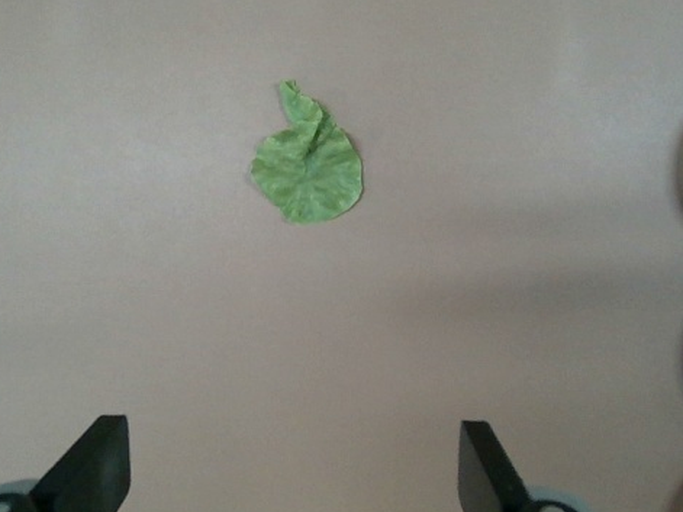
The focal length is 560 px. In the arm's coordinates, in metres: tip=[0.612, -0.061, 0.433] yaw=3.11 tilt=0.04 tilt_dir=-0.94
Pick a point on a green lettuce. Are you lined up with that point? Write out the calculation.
Green lettuce: pixel (308, 166)
Where the gripper would land: (332, 271)
Gap right in the image ≈ -0.024 m
Gap up in the image ≈ 0.111 m
Image right, in the arm's axes = (cos(yaw), sin(yaw)) = (cos(3.11), sin(3.11)) = (-1.000, 0.032)
Image up, in the arm's axes = (-sin(yaw), cos(yaw)) = (-0.032, -1.000)
Move = gap right · image right + gap up · image up = -0.024 · (-1.000, 0.032) + 0.111 · (-0.032, -1.000) = (0.020, -0.112) m
Goal = tip + move = (0.612, -0.061) + (0.020, -0.112) = (0.632, -0.173) m
Distance to move = √(0.020² + (-0.112)²) = 0.114 m
Lined up (within 0.02 m)? 0.114 ≥ 0.02, so no
